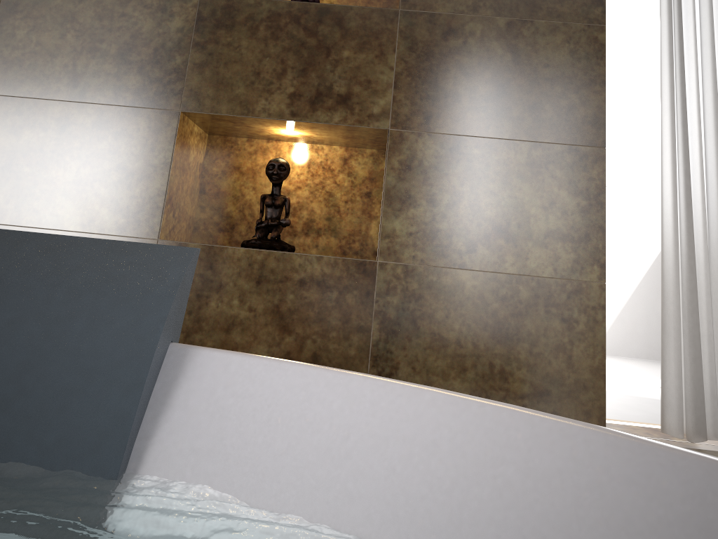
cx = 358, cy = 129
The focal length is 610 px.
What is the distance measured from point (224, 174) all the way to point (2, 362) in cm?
124

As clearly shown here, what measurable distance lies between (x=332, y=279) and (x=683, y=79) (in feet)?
3.52

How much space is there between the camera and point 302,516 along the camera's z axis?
0.58 m

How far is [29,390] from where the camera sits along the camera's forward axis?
69 cm

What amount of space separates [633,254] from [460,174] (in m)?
2.88

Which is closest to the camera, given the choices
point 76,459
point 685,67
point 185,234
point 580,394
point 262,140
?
point 76,459

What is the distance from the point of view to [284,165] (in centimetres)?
172

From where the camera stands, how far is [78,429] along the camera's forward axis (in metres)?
0.67

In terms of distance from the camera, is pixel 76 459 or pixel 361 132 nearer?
pixel 76 459

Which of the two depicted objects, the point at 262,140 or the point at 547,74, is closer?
the point at 547,74

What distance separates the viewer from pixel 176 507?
58 centimetres

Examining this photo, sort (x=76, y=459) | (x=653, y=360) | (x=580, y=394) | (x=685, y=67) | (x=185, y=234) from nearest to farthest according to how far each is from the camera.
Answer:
(x=76, y=459)
(x=580, y=394)
(x=685, y=67)
(x=185, y=234)
(x=653, y=360)

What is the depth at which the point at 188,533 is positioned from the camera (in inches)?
20.7

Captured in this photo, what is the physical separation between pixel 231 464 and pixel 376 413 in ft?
0.53

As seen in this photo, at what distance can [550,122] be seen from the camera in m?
1.66

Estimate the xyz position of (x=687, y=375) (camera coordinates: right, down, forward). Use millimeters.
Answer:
(780, 583, 1438)

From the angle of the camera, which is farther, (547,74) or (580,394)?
(547,74)

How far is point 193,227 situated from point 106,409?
4.10 ft

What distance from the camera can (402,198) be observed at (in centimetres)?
162

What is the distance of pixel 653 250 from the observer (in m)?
3.97

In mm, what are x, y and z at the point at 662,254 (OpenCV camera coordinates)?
(765, 313, 1525)

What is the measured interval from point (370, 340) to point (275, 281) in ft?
0.94

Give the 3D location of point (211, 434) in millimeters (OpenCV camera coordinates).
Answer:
(-162, 334, 666)
